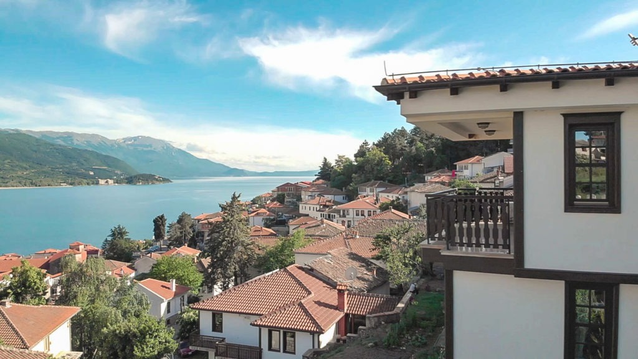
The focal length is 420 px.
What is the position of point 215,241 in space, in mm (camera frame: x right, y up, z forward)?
(-9389, -5645, 38188)

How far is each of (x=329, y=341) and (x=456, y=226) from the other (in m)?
11.3

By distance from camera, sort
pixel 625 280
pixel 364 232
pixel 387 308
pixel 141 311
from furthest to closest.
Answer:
pixel 364 232 → pixel 141 311 → pixel 387 308 → pixel 625 280

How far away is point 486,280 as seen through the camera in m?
5.68

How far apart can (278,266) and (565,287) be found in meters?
30.8

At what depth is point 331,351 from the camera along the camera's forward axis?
12.9 meters

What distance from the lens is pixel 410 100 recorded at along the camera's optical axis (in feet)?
18.6

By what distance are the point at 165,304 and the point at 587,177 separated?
1432 inches

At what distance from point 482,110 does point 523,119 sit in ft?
1.69

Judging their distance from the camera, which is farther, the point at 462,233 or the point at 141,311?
the point at 141,311

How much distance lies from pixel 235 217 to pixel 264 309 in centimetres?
2198

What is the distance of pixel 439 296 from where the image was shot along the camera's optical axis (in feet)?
45.4

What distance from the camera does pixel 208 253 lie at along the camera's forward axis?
1682 inches

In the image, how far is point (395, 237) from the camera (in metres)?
21.3

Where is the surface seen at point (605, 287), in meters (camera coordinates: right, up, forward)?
(3.61, -1.36, 5.27)

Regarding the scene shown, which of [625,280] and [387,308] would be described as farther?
[387,308]

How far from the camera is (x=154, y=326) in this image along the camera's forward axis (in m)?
19.8

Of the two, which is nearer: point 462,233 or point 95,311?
point 462,233

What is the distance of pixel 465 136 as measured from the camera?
8.51 metres

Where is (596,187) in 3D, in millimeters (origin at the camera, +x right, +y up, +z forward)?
(3405, -103, 5145)

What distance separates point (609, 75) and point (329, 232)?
41658 mm

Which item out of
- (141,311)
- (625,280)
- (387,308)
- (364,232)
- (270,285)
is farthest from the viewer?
(364,232)

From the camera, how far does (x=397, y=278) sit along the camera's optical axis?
1831 centimetres
